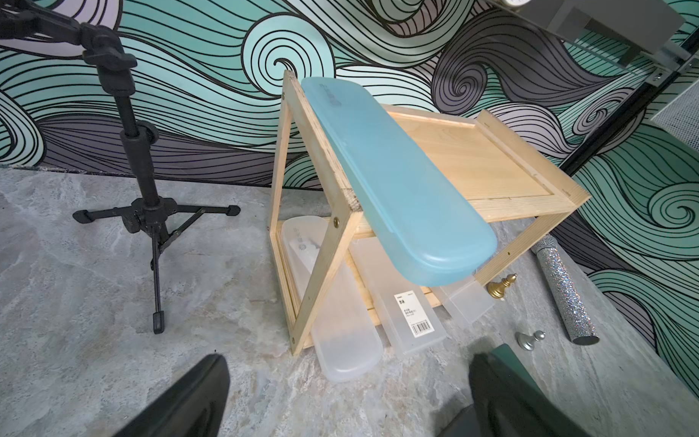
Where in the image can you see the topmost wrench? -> Topmost wrench not found.
